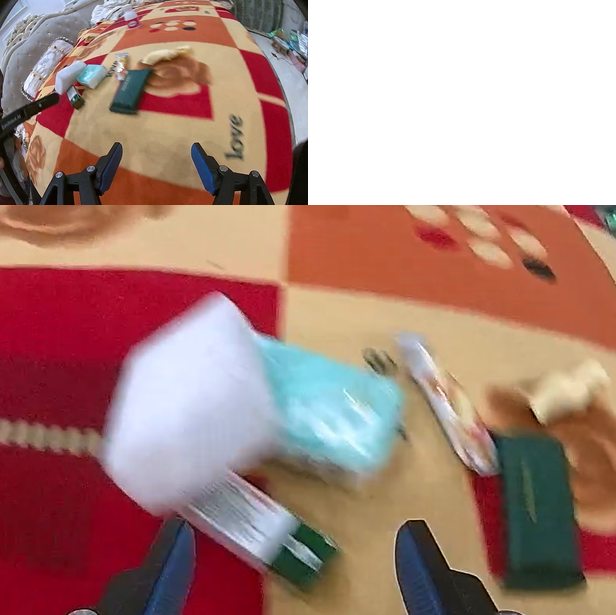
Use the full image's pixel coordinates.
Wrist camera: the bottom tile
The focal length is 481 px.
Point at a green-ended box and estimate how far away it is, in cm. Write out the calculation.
Position in the image: (262, 524)
Edge pixels: (240, 558), (278, 504)
Size in the image = sqrt((278 - 240)^2 + (558 - 504)^2) = 66 px
Real size ≈ 2.5 cm
Distance = focal length * real size / size in the image = 481 * 2.5 / 66 = 18.2 cm
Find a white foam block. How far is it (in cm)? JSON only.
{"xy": [185, 408], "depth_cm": 14.7}
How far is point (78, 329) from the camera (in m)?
0.241
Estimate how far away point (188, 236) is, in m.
0.303
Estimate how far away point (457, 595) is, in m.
0.088
